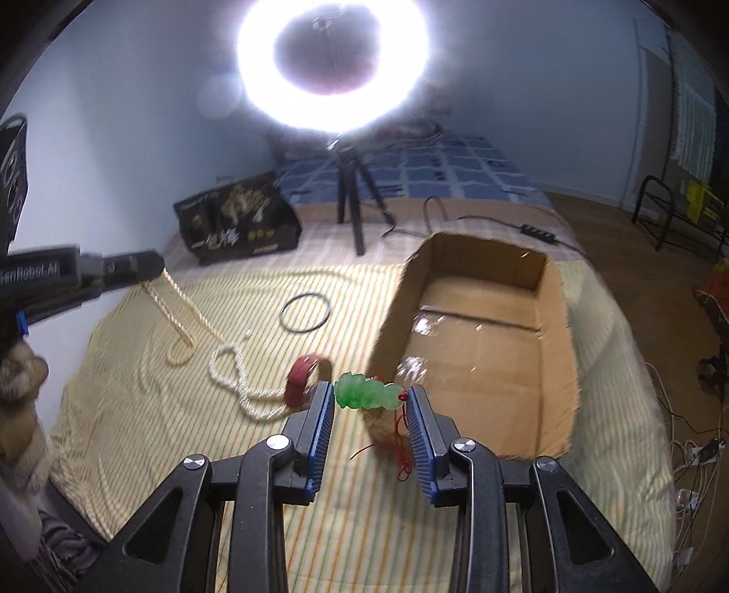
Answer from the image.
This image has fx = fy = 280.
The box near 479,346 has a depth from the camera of 11.5in.
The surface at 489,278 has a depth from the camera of 14.1in.
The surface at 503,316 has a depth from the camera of 12.3in.
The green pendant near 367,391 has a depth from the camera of 4.6in.
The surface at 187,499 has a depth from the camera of 1.9in.
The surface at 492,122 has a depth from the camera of 47.3in.
